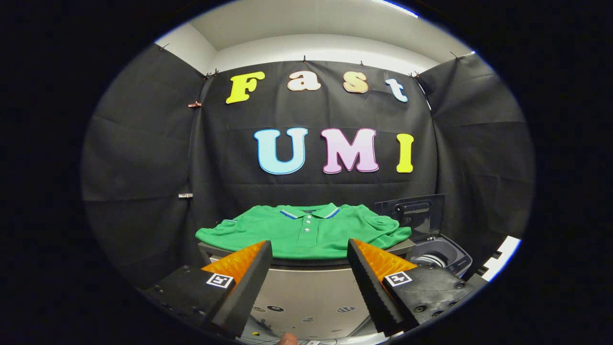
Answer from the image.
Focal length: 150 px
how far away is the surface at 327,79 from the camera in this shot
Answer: 92.6 cm.
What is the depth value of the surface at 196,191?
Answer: 79.9 cm.
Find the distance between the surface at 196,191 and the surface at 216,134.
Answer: 44.2 cm.
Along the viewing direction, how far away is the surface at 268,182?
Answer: 89.4 cm.
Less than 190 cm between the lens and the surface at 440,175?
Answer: Yes.
